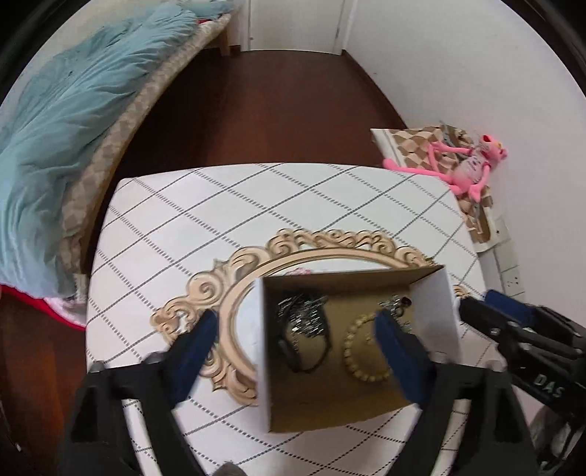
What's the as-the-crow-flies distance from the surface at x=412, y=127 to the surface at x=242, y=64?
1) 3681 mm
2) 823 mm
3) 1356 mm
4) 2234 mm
3
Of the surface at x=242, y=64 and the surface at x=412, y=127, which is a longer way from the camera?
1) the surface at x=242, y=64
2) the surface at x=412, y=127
1
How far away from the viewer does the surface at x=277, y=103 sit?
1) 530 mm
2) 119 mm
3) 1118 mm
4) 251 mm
3
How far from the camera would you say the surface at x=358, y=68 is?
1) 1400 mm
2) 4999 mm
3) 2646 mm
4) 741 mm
1
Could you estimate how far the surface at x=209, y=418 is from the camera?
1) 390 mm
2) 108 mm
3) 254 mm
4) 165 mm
4
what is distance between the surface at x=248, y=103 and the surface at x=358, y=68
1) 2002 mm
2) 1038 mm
2
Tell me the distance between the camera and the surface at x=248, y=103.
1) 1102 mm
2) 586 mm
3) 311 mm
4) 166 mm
1
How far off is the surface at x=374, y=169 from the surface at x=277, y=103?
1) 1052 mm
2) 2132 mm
1
